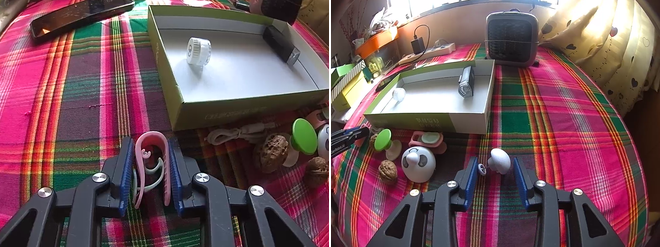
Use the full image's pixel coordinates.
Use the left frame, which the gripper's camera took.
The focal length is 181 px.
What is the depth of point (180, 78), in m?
0.170
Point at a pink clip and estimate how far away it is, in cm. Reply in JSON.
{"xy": [167, 171], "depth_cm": 10.0}
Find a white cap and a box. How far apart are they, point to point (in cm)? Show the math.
White cap: at (198, 51), depth ≈ 16.3 cm
Box: at (253, 103), depth ≈ 11.7 cm
Offset across the image ≈ 5.6 cm
Depth offset = 16.3 - 11.7 = 4.6 cm
Total distance = √(offset across the image² + depth offset²) = √(5.6² + 4.6²) = 7.2 cm
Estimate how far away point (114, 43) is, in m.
0.203
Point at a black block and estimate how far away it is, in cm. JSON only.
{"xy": [279, 45], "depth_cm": 20.2}
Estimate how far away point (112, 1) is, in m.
0.259
